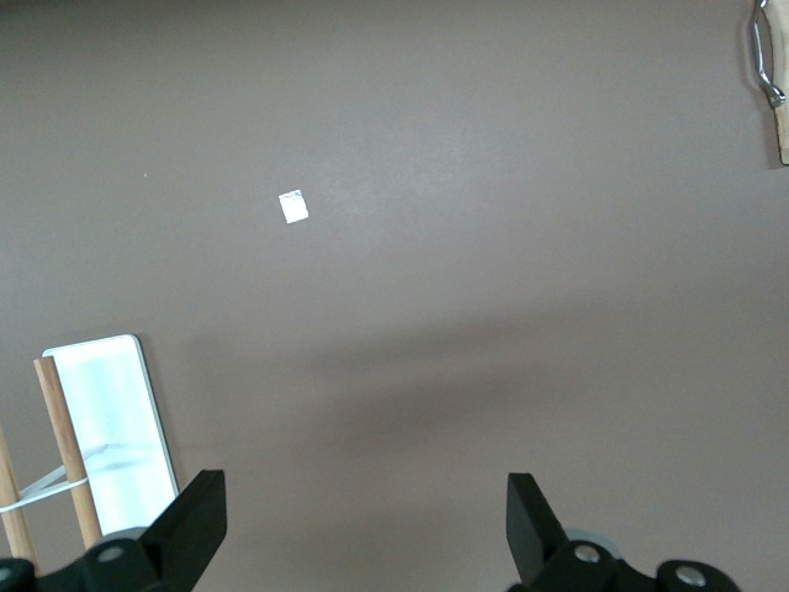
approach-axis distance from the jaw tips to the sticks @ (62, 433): 255 millimeters
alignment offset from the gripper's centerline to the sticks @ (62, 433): left 293 millimeters, then down 79 millimeters
